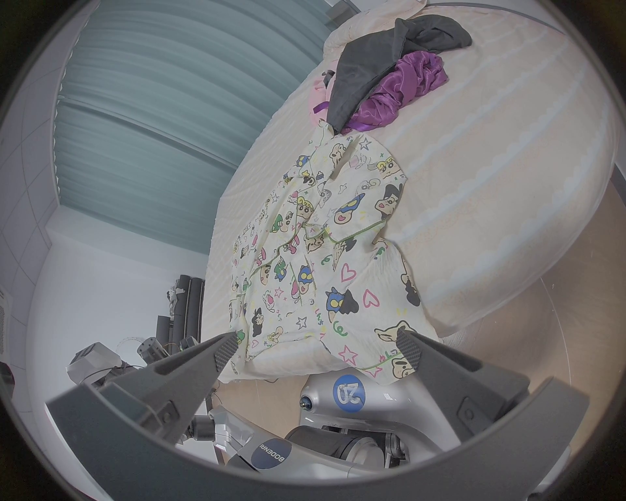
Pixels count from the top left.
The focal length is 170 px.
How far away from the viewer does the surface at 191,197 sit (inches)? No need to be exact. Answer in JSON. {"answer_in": 66}
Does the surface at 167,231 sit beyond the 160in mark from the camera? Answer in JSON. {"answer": false}
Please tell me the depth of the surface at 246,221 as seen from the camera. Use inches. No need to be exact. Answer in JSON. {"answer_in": 25}
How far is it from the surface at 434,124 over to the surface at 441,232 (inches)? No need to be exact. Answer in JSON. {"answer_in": 7}
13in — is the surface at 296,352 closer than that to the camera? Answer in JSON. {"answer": true}
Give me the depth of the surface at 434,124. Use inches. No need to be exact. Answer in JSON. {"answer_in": 7}
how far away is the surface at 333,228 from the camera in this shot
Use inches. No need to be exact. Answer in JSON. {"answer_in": 9}
